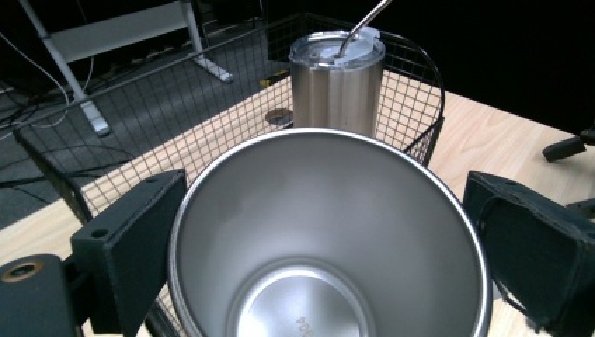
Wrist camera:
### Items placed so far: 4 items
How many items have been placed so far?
4 items

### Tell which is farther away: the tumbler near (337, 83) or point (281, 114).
Point (281, 114)

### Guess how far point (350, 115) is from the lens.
Approx. 27.8 cm

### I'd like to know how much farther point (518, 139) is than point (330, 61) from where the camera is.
Approx. 18.3 cm

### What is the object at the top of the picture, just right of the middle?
It is a metal tumbler with a clear lid and a straw.

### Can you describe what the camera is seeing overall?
A shiny metal vessel sits between two dark gripper jaws in the foreground. Behind it are a black wire basket and a steel cup with a straw, on a light wood table. A dark carpeted floor with cables and the legs of some furniture shows at the upper left.

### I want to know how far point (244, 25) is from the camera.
Approx. 249.2 cm

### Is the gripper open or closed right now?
Open, around a bowl

